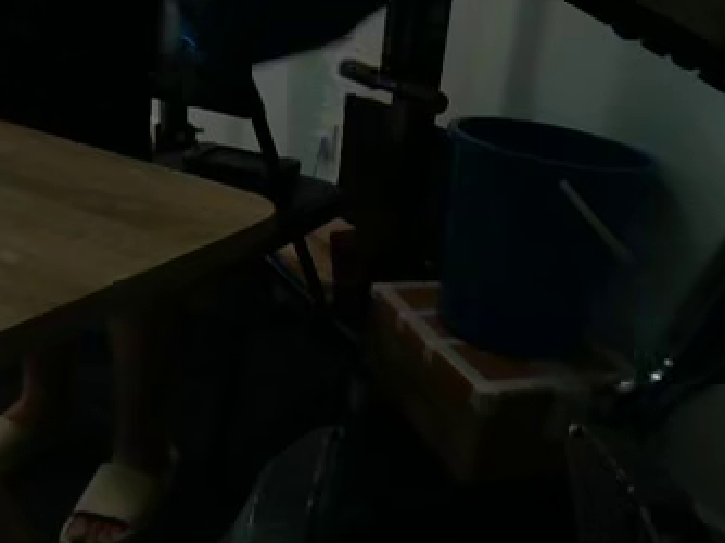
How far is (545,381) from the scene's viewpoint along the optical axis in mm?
1151

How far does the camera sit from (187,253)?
0.42 metres

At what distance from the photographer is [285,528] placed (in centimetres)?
8.0

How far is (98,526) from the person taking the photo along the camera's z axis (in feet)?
3.71

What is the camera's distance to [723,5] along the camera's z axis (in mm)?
126

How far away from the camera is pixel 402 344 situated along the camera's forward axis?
1278mm

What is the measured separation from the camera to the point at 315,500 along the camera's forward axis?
3.35 inches
